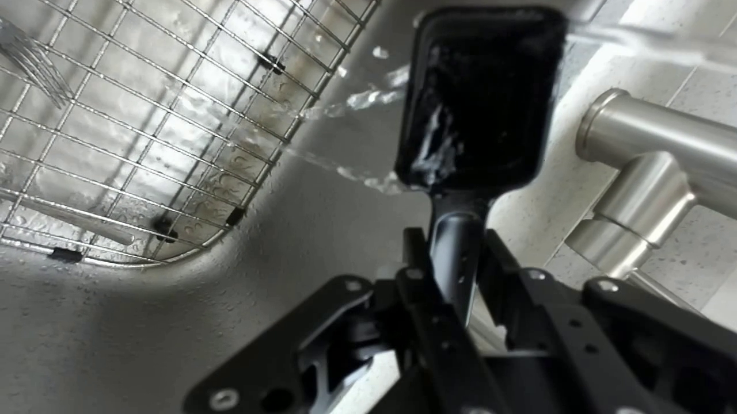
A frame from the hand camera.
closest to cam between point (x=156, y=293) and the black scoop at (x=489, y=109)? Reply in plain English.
For point (x=156, y=293) versus the black scoop at (x=489, y=109), closer to the camera is the black scoop at (x=489, y=109).
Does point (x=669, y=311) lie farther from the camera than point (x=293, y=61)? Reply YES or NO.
NO
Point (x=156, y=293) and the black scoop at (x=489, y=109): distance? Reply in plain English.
The distance from point (x=156, y=293) to the black scoop at (x=489, y=109) is 36.5 centimetres.
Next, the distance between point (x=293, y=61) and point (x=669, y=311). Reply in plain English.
From point (x=293, y=61) to point (x=669, y=311) it is 36.9 centimetres.
